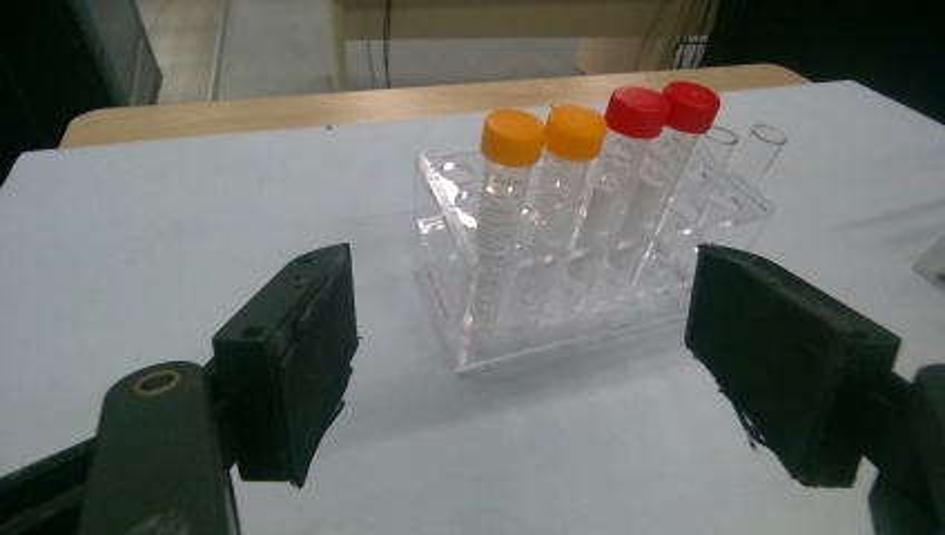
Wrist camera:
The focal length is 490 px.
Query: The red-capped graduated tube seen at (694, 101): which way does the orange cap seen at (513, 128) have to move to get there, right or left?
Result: Right
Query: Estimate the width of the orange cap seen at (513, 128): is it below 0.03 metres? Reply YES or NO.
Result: YES
